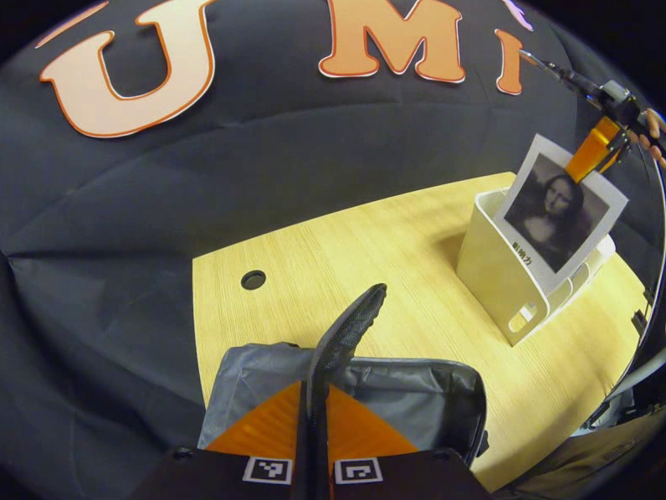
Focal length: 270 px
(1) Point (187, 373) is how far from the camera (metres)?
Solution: 0.715
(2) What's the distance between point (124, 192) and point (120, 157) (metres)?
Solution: 0.090
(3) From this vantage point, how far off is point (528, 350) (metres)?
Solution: 0.386
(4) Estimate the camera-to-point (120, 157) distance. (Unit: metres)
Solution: 0.352
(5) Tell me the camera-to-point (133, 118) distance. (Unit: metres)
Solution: 0.311
